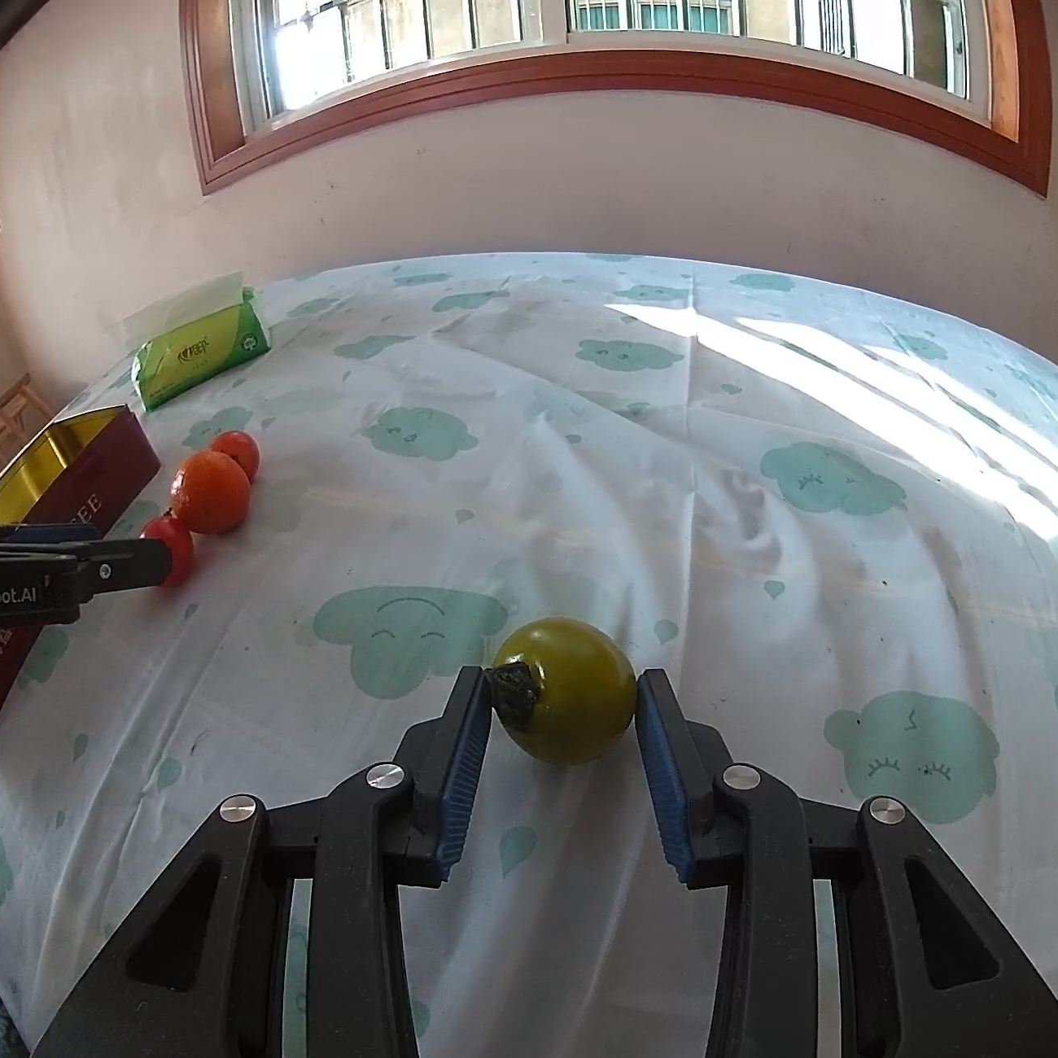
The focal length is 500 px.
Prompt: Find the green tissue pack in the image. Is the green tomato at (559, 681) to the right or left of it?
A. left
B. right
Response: B.

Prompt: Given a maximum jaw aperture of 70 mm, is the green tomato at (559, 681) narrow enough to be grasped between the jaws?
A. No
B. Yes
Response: B.

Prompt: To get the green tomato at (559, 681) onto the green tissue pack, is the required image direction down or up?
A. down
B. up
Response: B.

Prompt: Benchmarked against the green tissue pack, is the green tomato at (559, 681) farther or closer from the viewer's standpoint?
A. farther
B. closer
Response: B.

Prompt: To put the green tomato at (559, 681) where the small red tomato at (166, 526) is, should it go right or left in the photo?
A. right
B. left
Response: B.

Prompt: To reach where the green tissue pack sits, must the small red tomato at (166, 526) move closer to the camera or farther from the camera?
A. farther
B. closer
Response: A.

